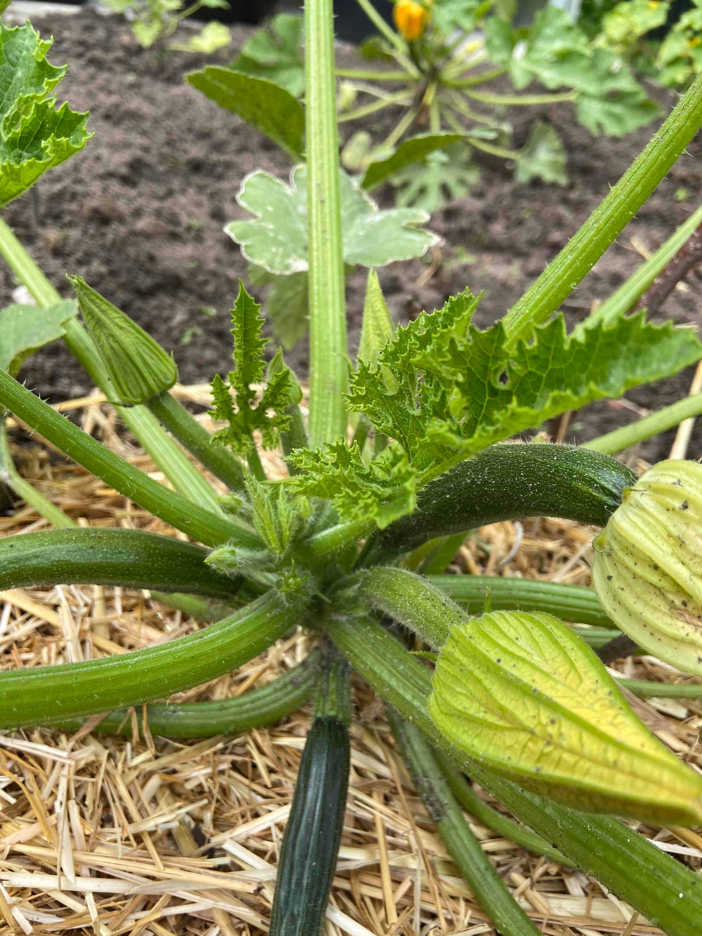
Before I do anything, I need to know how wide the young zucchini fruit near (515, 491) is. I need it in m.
about 0.034 m
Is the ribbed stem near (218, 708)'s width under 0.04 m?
yes
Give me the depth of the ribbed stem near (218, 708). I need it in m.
about 0.629 m
